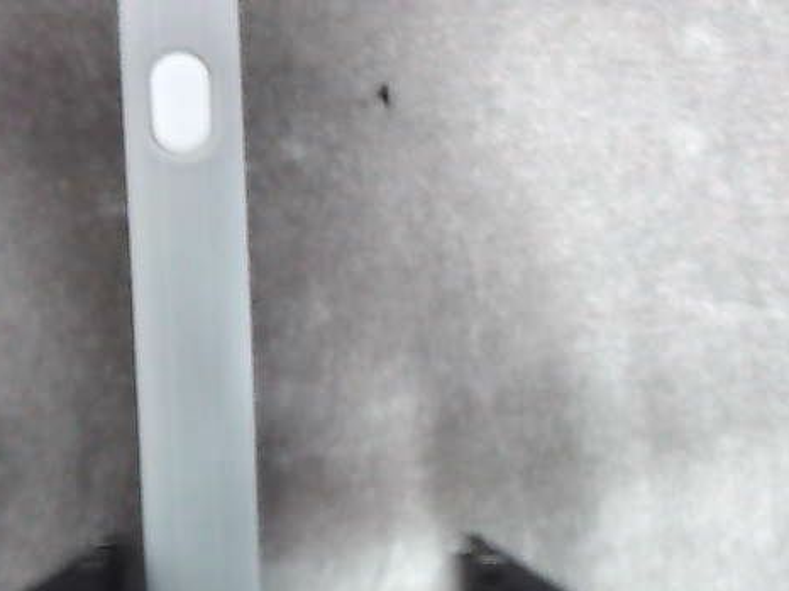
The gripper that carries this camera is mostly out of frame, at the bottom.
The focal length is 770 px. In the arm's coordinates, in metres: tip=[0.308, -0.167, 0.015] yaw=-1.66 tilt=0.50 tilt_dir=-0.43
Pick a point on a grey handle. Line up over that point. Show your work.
Grey handle: at (190, 425)
Where the gripper would land: (286, 560)
Error right in the picture ≈ -0.018 m
Error up in the picture ≈ 0.023 m
Picture right, in the arm's axes = (cos(yaw), sin(yaw)) = (cos(-1.66), sin(-1.66)) = (-0.089, -0.996)
Picture up, in the arm's axes = (-sin(yaw), cos(yaw)) = (0.996, -0.089)
Move = error right × picture right + error up × picture up = -0.018 × (-0.089, -0.996) + 0.023 × (0.996, -0.089) = (0.025, 0.016) m
Target = tip + move = (0.308, -0.167) + (0.025, 0.016) = (0.333, -0.151) m
Distance to move = √(0.025² + 0.016²) = 0.030 m
Lined up to begin with (within 0.02 m)? 0.030 ≥ 0.02, so no
